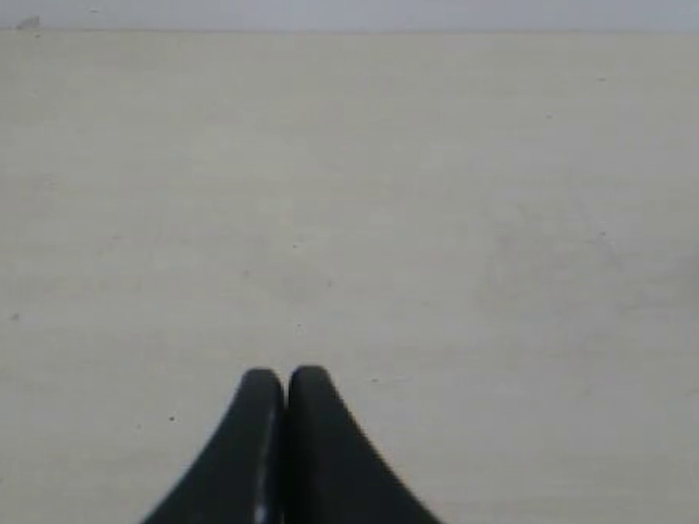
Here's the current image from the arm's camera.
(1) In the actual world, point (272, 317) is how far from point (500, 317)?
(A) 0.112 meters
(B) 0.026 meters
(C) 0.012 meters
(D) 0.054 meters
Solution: A
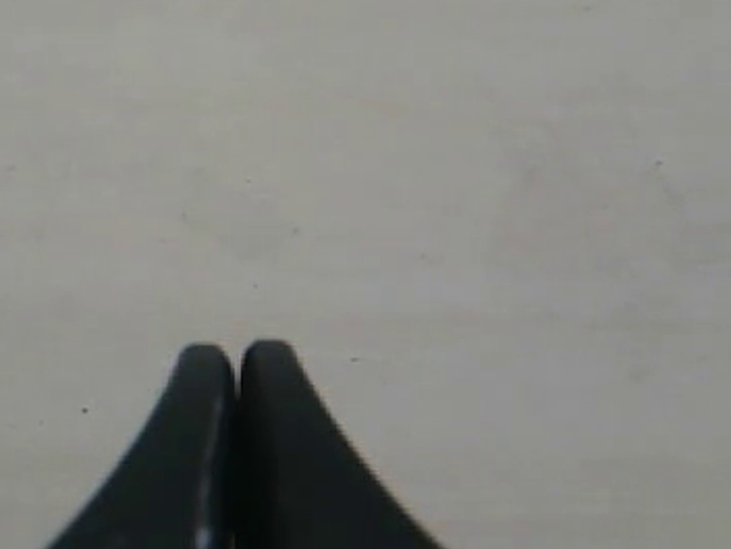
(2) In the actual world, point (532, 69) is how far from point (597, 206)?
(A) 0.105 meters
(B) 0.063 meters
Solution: A
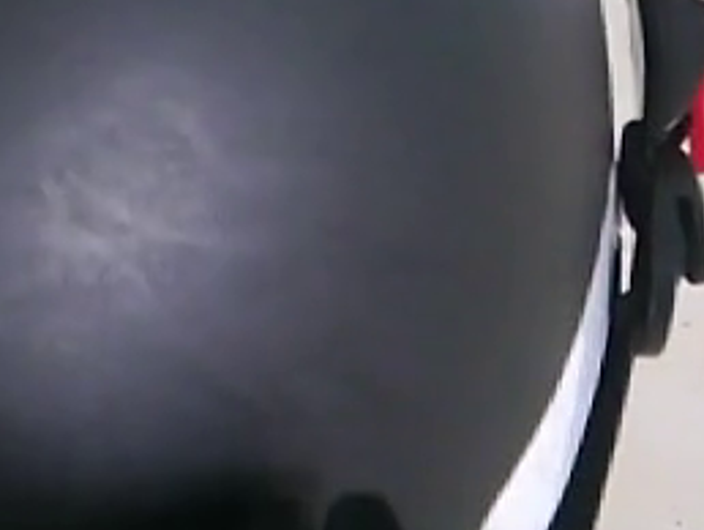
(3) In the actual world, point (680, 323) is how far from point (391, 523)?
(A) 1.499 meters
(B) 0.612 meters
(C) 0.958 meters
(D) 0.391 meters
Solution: D
